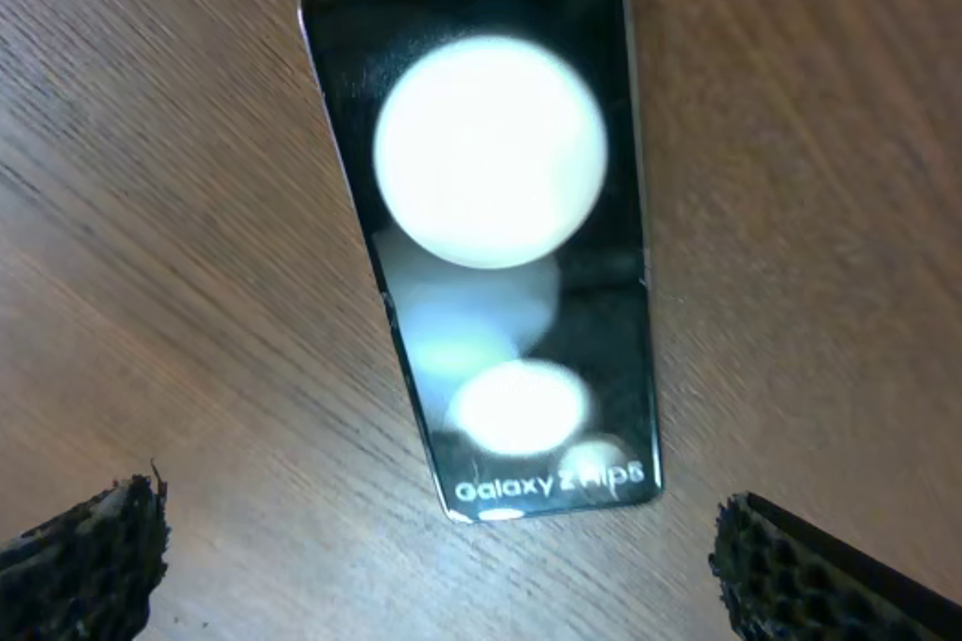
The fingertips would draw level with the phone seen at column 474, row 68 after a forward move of 7.5 centimetres.
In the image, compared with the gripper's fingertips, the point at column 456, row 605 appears lower.
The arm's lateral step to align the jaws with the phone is 0.6 centimetres to the right.
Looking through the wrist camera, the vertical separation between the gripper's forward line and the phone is 6.2 centimetres up.
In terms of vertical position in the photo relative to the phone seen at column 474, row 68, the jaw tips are further down.
